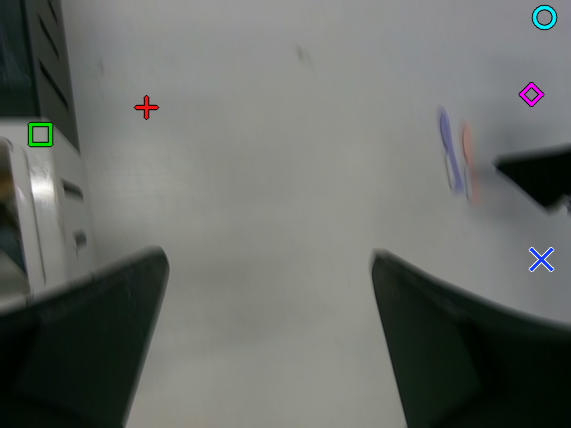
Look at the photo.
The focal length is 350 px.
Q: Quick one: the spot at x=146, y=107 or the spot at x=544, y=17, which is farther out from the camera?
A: the spot at x=544, y=17
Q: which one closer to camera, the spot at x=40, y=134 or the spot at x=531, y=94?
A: the spot at x=40, y=134
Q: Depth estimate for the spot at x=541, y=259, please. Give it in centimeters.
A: roughly 50.3 cm
